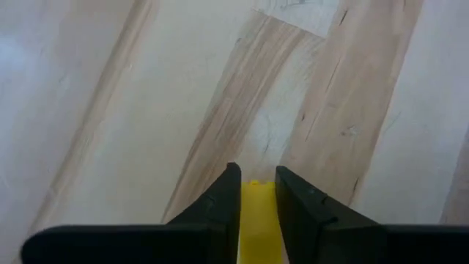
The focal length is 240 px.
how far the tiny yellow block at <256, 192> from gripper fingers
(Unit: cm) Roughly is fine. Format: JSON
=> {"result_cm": 1}
